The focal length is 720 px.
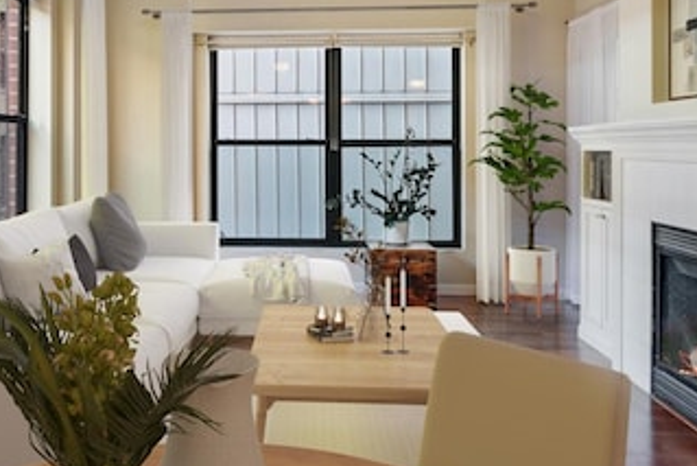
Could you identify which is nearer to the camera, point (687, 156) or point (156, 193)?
point (687, 156)

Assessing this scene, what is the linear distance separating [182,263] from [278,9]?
2178 millimetres

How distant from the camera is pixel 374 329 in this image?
9.93 feet

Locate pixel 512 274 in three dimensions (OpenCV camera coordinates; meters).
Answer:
(1.08, 0.26, 5.12)

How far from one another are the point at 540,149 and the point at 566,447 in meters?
4.55

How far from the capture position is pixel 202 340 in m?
0.68

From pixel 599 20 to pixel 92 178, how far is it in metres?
3.64

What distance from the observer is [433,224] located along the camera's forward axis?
5.78 metres

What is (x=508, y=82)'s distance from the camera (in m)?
5.36

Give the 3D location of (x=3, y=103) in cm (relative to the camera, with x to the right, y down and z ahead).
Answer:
(-227, -84, 439)

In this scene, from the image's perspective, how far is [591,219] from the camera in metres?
4.29

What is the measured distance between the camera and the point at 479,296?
5496 mm

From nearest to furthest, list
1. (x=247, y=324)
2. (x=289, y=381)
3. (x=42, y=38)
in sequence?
(x=289, y=381), (x=247, y=324), (x=42, y=38)

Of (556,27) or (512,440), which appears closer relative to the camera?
(512,440)

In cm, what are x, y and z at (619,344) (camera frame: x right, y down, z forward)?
(134, 54, 394)

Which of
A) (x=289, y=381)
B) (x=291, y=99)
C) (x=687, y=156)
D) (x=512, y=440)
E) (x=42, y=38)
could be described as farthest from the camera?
(x=291, y=99)

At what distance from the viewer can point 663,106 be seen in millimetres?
3448

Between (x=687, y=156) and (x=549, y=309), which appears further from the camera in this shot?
(x=549, y=309)

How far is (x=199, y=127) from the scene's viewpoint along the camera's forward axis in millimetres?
5450

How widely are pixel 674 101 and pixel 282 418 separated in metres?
2.21

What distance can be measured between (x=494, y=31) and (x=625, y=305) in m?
2.36

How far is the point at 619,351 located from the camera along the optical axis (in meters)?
3.93

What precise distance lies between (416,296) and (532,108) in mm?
1691
